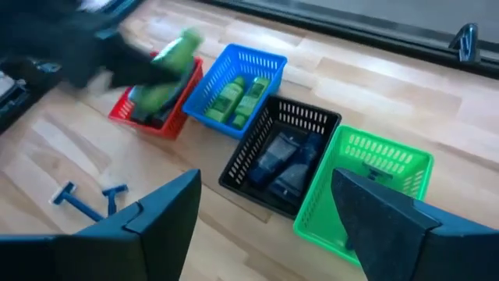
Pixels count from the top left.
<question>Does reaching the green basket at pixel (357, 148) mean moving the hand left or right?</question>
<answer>right</answer>
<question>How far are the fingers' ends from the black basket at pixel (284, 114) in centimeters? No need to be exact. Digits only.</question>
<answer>30</answer>
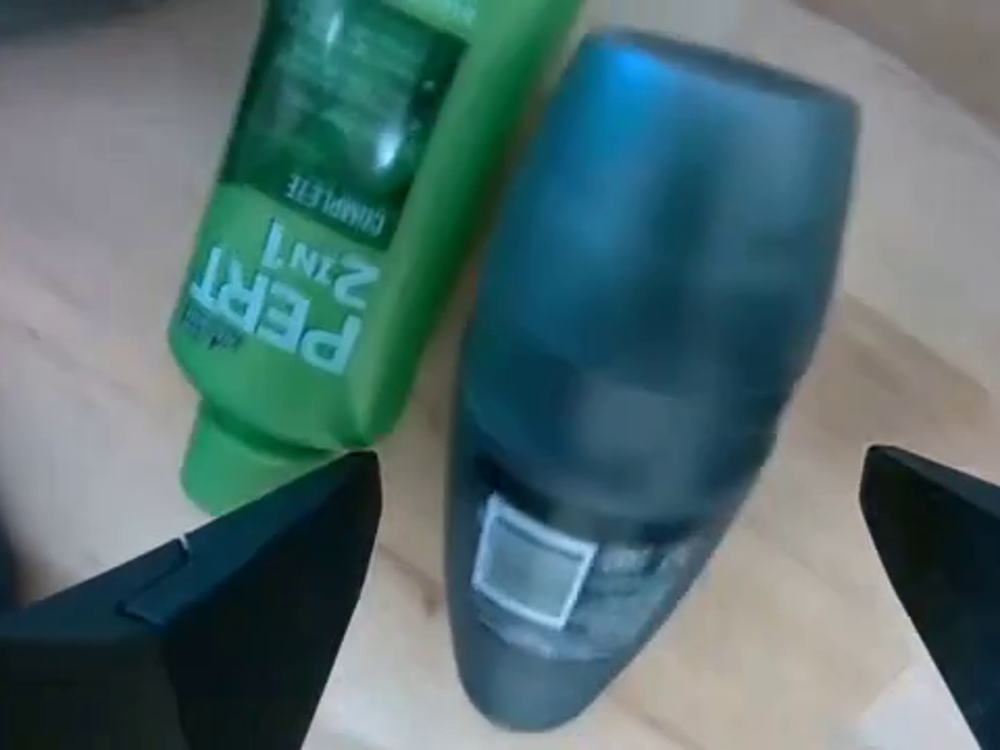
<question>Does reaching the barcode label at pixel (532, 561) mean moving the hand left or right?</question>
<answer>left</answer>
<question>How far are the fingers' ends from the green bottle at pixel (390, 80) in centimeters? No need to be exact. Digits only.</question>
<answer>7</answer>
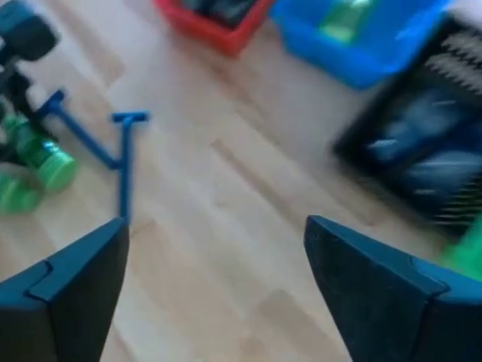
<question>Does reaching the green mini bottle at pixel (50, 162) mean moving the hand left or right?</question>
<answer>left</answer>
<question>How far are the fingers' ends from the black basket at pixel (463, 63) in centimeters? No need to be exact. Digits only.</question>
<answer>30</answer>
